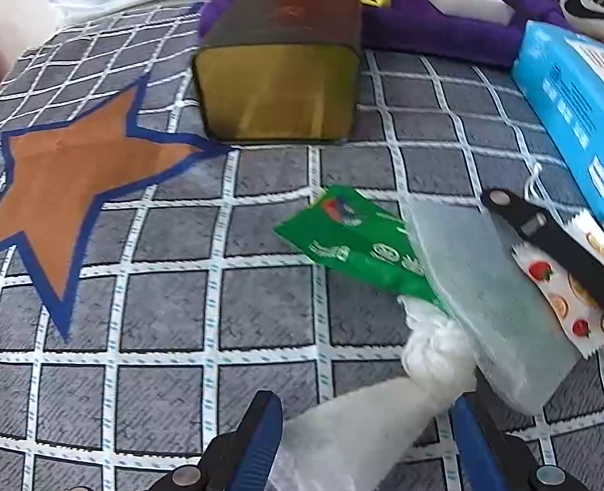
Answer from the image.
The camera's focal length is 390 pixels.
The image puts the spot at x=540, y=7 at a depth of 33 cm.
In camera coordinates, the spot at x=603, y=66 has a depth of 19 cm.
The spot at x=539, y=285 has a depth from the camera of 15 cm.
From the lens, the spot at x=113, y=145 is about 21 cm away.
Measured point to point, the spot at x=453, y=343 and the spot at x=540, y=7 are 44 cm apart.
